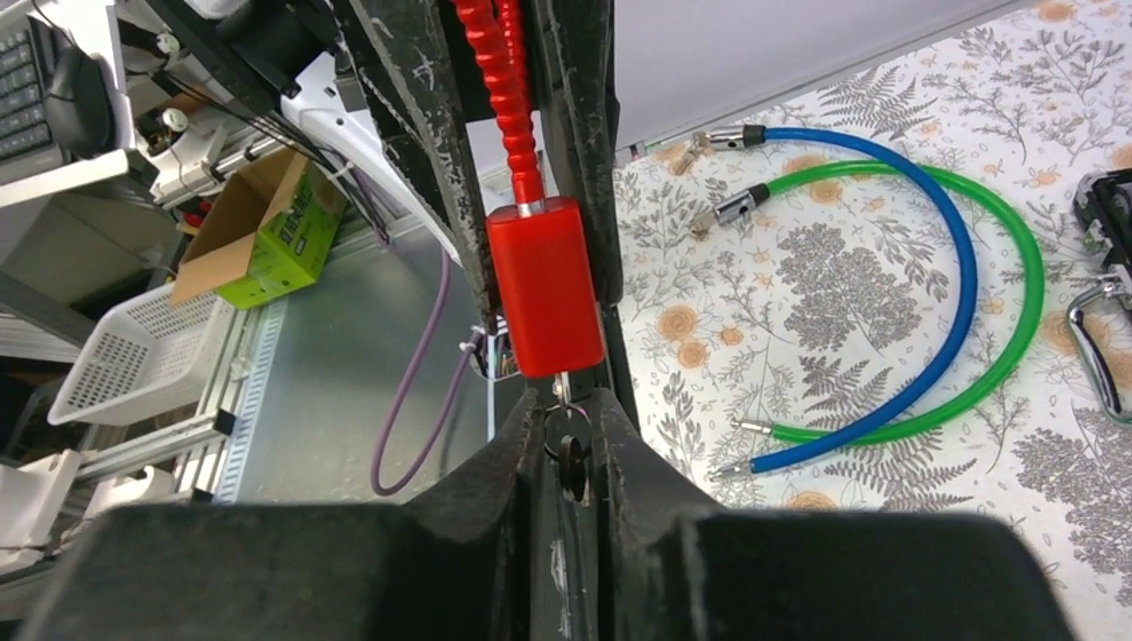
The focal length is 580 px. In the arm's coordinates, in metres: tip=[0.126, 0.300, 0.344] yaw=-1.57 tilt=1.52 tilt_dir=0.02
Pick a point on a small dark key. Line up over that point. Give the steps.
Small dark key: at (572, 456)
Where the gripper would land: (568, 398)
Gap right in the image ≈ 0.010 m
Gap up in the image ≈ -0.026 m
Image right, in the arm's axes = (cos(yaw), sin(yaw)) = (cos(-1.57), sin(-1.57)) = (0.001, -1.000)
Image up, in the arm's axes = (-sin(yaw), cos(yaw)) = (1.000, 0.001)
Move = gap right × image right + gap up × image up = 0.010 × (0.001, -1.000) + (-0.026) × (1.000, 0.001) = (-0.026, -0.010) m
New position = tip + move = (0.126, 0.300) + (-0.026, -0.010) = (0.100, 0.290) m
Length of the move = √((-0.026)² + (-0.010)²) = 0.028 m
Lined up before the move (within 0.02 m)? 0.028 ≥ 0.02, so no
